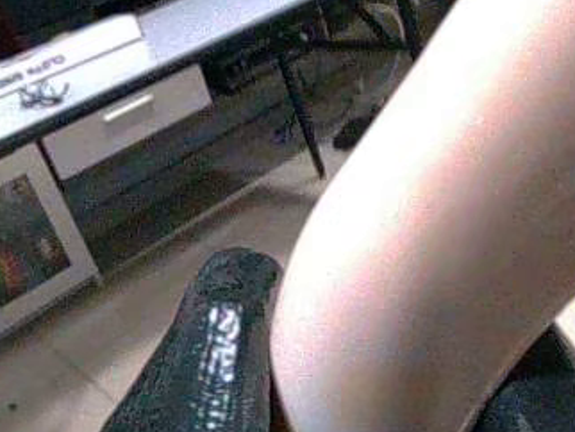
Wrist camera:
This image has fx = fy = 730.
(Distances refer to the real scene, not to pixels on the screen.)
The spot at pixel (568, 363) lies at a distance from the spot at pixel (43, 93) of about 119 cm.
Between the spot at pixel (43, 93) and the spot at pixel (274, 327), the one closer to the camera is the spot at pixel (274, 327).
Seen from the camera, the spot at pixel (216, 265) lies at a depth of 8 cm.
